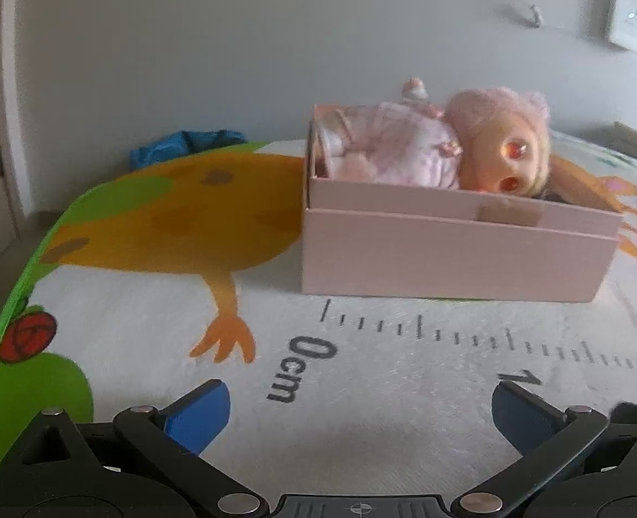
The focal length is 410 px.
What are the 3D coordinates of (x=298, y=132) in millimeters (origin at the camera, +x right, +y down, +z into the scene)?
(-60, -353, 1117)

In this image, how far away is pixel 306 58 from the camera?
101.6cm

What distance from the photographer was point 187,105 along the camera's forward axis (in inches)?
43.82

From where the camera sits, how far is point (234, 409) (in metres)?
0.16

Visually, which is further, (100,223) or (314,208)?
(100,223)

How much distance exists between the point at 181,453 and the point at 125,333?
0.13 metres

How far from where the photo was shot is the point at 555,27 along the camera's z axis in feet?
2.83

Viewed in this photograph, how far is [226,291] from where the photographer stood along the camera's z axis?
0.22 metres

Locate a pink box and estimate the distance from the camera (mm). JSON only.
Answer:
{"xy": [457, 257], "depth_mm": 210}

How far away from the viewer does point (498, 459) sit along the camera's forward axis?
0.14 metres

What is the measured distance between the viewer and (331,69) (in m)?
1.02

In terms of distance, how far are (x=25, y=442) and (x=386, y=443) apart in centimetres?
12.6

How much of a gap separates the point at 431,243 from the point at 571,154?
42.0 cm

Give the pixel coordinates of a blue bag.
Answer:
(177, 150)

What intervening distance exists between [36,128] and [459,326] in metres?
1.55

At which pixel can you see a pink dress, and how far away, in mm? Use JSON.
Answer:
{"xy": [446, 147], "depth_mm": 222}

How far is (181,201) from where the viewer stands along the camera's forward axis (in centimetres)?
31.2

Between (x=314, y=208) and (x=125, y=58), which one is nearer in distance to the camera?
(x=314, y=208)

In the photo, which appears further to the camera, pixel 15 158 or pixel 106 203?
pixel 15 158

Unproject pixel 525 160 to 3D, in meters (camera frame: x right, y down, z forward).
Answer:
(0.124, -0.062, 0.223)
